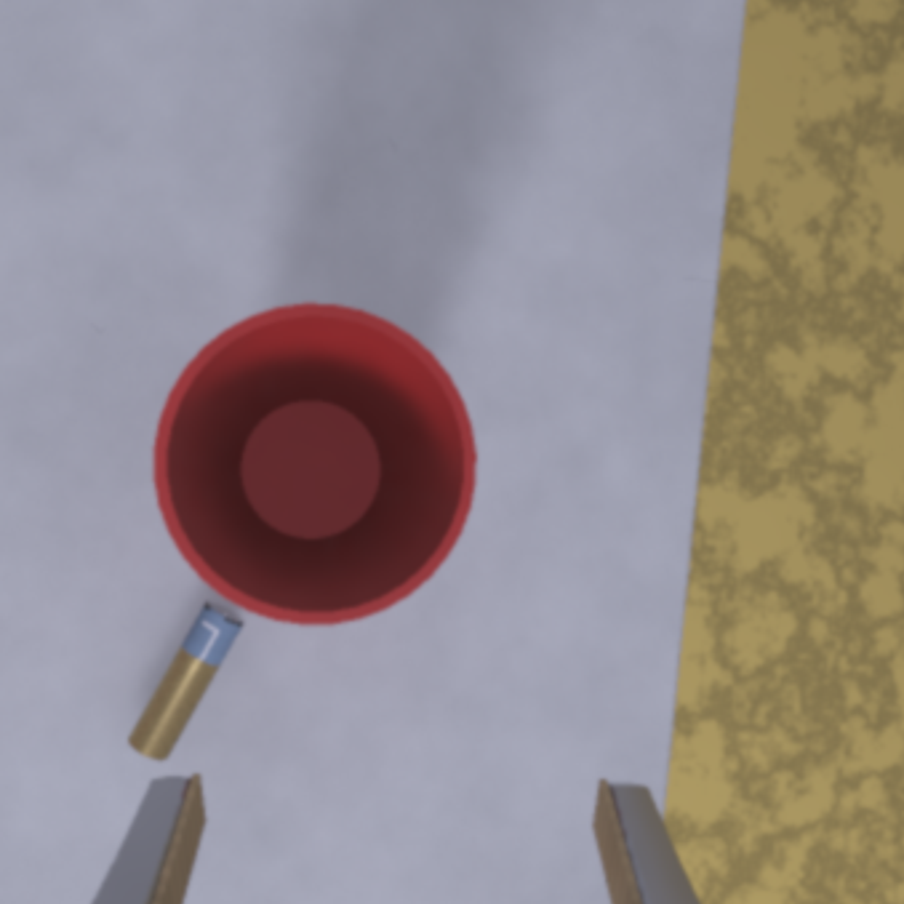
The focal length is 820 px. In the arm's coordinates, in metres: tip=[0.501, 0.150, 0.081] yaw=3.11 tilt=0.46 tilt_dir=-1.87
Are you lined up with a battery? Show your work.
Battery: pixel (185, 681)
Spot straight below the gripper: (345, 635)
Gap right in the image ≈ -0.051 m
Gap up in the image ≈ -0.012 m
Image right, in the arm's axes = (cos(yaw), sin(yaw)) = (cos(3.11), sin(3.11)) = (-1.000, 0.032)
Image up, in the arm's axes = (-sin(yaw), cos(yaw)) = (-0.032, -1.000)
Move = gap right * image right + gap up * image up = -0.051 * (-1.000, 0.032) + (-0.012) * (-0.032, -1.000) = (0.051, 0.010) m
Goal = tip + move = (0.501, 0.150) + (0.051, 0.010) = (0.552, 0.160) m
Length of the move = sqrt(0.051^2 + 0.010^2) = 0.052 m
Lined up (within 0.02 m)? 0.052 >= 0.02, so no
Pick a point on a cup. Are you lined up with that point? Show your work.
Cup: pixel (316, 465)
Spot straight below the gripper: (345, 635)
Gap right in the image ≈ -0.011 m
Gap up in the image ≈ 0.057 m
Image right, in the arm's axes = (cos(yaw), sin(yaw)) = (cos(3.11), sin(3.11)) = (-1.000, 0.032)
Image up, in the arm's axes = (-sin(yaw), cos(yaw)) = (-0.032, -1.000)
Move = gap right * image right + gap up * image up = -0.011 * (-1.000, 0.032) + 0.057 * (-0.032, -1.000) = (0.009, -0.057) m
Goal = tip + move = (0.501, 0.150) + (0.009, -0.057) = (0.510, 0.093) m
Length of the move = sqrt(0.009^2 + (-0.057)^2) = 0.058 m
Lined up (within 0.02 m)? 0.058 >= 0.02, so no
